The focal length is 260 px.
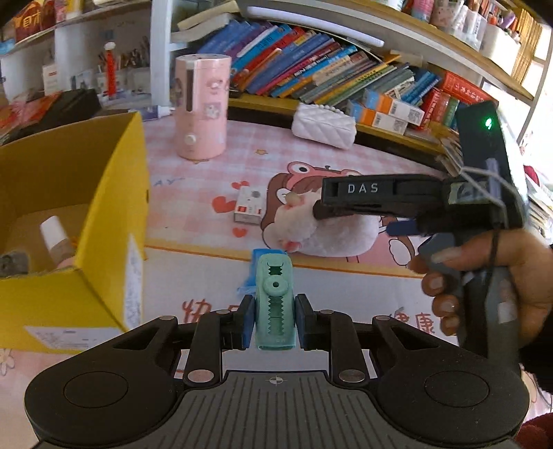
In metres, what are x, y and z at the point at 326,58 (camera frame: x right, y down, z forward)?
(0.110, -0.405, 0.471)

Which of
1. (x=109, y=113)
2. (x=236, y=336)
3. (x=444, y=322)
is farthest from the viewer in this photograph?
(x=109, y=113)

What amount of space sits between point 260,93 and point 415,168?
1.310 ft

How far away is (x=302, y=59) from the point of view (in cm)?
47.8

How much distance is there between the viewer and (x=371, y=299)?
0.251m

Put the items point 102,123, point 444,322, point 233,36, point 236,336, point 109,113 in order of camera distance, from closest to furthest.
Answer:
point 236,336 < point 444,322 < point 102,123 < point 233,36 < point 109,113

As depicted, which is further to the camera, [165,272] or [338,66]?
[338,66]

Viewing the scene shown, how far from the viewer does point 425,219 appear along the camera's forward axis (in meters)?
0.182

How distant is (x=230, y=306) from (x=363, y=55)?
1.946 feet

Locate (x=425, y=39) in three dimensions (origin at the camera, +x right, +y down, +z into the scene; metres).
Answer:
(0.365, -0.491, 0.413)

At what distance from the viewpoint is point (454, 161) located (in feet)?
1.445

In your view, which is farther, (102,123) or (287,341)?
(102,123)

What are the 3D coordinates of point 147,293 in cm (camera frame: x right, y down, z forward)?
(-12.2, 5.1, 21.6)

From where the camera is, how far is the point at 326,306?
0.238m

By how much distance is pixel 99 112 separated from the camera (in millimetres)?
518

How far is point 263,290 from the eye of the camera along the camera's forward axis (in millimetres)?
126

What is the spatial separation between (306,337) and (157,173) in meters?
0.341

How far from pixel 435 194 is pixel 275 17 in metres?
0.507

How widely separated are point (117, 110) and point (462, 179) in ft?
2.476

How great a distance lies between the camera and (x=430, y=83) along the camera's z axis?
18.44 inches

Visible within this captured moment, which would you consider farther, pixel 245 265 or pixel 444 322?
pixel 245 265

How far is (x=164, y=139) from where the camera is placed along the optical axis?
0.419m

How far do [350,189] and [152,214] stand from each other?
0.230 m
